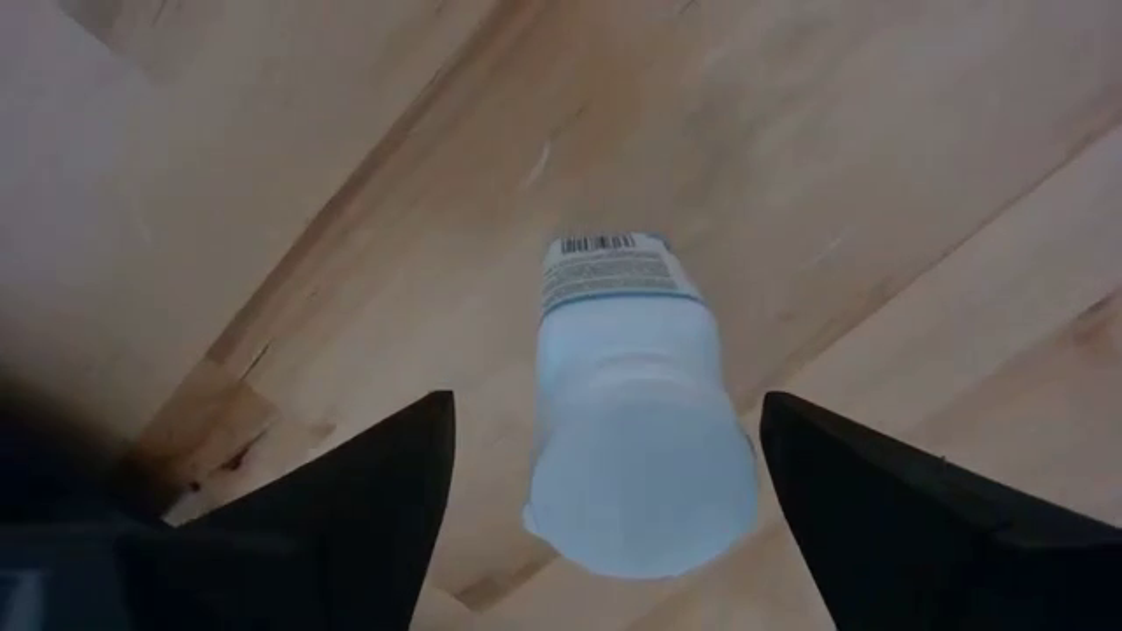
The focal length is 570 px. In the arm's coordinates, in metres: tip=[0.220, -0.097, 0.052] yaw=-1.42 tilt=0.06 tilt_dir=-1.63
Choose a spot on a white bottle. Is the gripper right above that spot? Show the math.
White bottle: at (640, 507)
Where the gripper would land: (617, 419)
Offset right in the image ≈ 0.002 m
Offset up in the image ≈ -0.007 m
Image right, in the arm's axes = (cos(yaw), sin(yaw)) = (cos(-1.42), sin(-1.42)) = (0.150, -0.989)
Image up, in the arm's axes = (-sin(yaw), cos(yaw)) = (0.989, 0.150)
Move = offset right × image right + offset up × image up = 0.002 × (0.150, -0.989) + (-0.007) × (0.989, 0.150) = (-0.007, -0.003) m
New position = tip + move = (0.220, -0.097) + (-0.007, -0.003) = (0.213, -0.100) m
Length of the move = √((-0.007)² + (-0.003)²) = 0.008 m
Lined up (within 0.02 m)? 0.008 < 0.02, so yes
